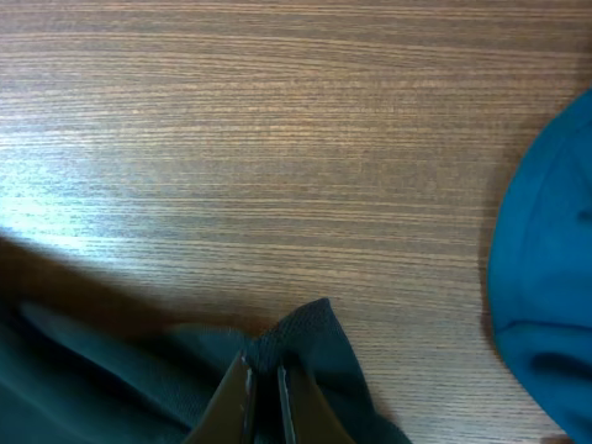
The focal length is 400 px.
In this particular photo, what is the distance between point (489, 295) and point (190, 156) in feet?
0.613

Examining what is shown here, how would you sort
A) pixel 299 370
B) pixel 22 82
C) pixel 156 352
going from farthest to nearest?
pixel 22 82 > pixel 156 352 > pixel 299 370

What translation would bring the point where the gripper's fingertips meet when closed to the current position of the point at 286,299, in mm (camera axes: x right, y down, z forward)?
(0, 10, 137)

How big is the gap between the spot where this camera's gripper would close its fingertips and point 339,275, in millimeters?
140

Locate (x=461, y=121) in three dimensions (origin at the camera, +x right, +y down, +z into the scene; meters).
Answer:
(0.095, -0.058, 0.235)

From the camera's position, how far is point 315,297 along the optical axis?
231 millimetres

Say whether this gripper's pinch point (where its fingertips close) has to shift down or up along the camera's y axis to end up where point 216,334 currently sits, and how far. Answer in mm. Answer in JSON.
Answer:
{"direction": "down", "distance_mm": 29}

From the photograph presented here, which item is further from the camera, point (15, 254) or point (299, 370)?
point (15, 254)

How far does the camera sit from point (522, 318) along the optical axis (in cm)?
21.9

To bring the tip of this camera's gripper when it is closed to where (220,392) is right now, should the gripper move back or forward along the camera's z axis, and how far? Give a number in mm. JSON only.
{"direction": "back", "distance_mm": 26}

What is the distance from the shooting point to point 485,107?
0.235 meters

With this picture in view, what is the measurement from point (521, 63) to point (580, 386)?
17.8 centimetres

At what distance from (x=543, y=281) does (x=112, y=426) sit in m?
0.247

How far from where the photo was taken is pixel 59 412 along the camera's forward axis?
0.719 ft

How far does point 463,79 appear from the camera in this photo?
236 mm

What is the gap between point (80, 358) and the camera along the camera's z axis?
0.224 m

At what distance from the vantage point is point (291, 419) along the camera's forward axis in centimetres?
6.1

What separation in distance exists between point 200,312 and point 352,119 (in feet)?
0.475

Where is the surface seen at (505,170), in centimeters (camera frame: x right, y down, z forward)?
(11.8, -2.9, 23.2)

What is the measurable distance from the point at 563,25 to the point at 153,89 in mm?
244

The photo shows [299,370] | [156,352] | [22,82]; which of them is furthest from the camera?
[22,82]

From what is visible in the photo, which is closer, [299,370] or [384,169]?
[299,370]

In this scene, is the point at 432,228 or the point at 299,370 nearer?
the point at 299,370

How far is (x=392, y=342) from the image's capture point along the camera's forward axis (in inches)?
8.96

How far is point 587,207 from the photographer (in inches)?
8.27

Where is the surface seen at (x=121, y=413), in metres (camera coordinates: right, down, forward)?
(-0.099, 0.109, 0.221)

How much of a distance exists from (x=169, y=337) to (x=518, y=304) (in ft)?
0.634
